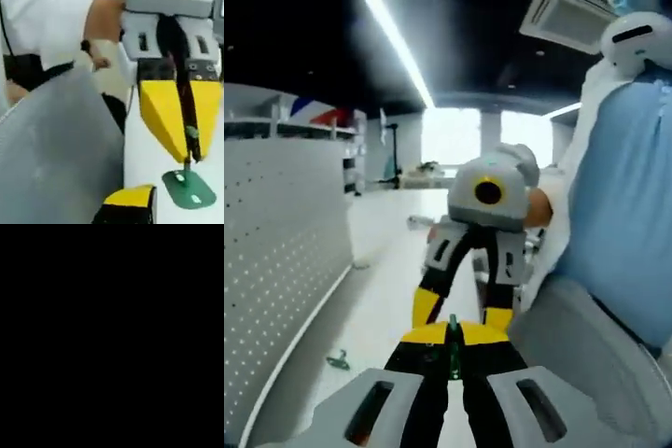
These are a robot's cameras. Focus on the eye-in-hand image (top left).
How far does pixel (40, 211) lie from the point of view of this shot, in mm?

205

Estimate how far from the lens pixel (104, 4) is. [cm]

22

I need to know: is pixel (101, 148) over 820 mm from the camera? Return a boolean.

False

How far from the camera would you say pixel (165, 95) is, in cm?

11

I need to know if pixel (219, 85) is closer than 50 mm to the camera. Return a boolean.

False

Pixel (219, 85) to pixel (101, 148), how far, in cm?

28

